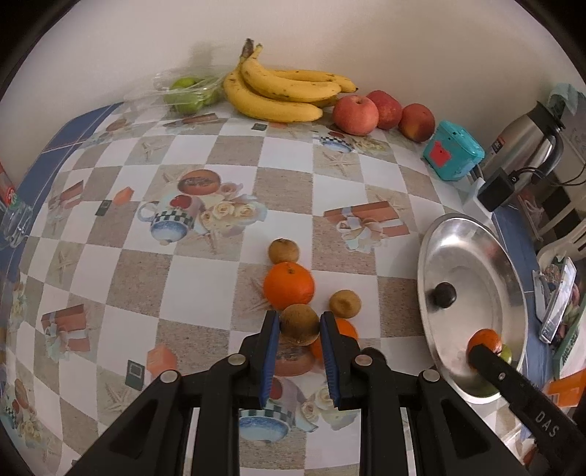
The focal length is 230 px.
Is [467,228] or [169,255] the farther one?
[467,228]

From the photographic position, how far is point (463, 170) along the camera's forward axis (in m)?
0.284

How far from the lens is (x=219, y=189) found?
231mm

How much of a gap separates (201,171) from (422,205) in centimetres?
29.0

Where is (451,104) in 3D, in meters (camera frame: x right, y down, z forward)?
(0.352, -0.349, 0.331)

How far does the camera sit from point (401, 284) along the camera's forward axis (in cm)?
21.5

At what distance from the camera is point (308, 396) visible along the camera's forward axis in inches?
6.25

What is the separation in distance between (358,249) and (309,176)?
0.346 ft

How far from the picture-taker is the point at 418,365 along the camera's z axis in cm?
18.0

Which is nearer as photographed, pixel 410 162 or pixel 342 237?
pixel 342 237

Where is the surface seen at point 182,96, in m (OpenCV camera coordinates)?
(-0.182, -0.257, 0.255)

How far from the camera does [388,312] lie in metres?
0.200

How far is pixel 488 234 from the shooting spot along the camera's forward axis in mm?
236

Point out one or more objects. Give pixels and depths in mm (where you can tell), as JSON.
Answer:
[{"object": "teal box", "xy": [454, 150], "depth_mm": 262}, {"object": "brown kiwi-like fruit", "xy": [300, 322], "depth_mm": 119}, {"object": "steel flask", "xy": [531, 142]}, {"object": "clear plastic pack", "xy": [186, 93]}, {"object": "black charger", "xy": [496, 189]}]

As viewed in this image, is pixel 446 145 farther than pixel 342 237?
Yes

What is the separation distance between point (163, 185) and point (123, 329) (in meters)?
0.168

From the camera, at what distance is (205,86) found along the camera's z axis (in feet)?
0.828

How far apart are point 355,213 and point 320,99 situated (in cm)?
19.9
